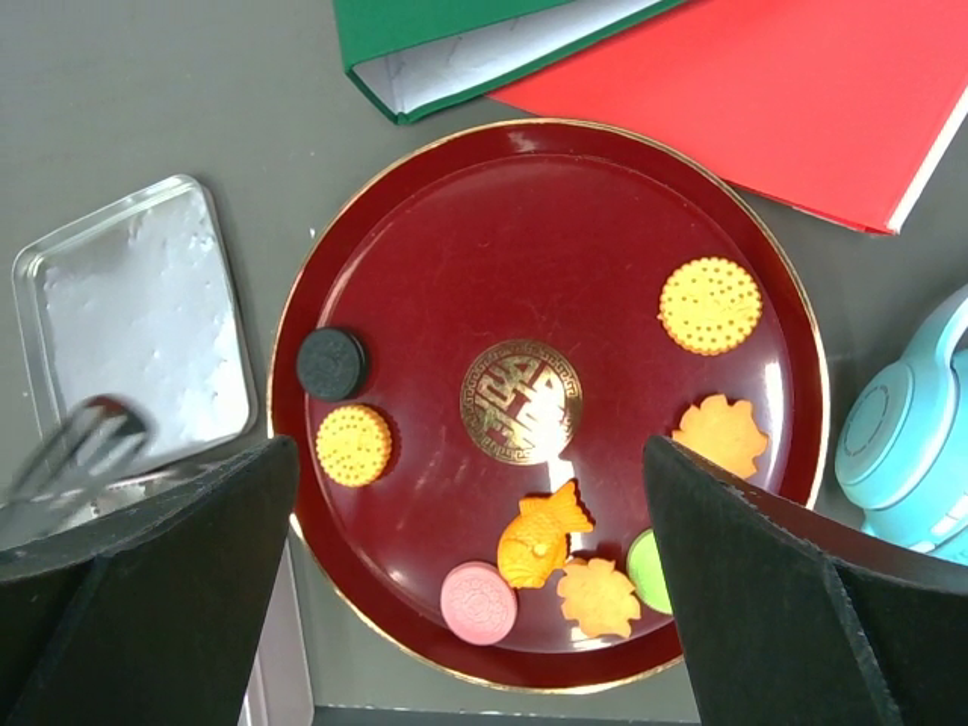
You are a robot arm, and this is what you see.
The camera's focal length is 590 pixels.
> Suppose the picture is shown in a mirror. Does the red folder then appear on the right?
No
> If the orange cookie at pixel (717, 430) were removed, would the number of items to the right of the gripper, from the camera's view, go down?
Yes
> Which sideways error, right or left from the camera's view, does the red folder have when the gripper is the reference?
Right
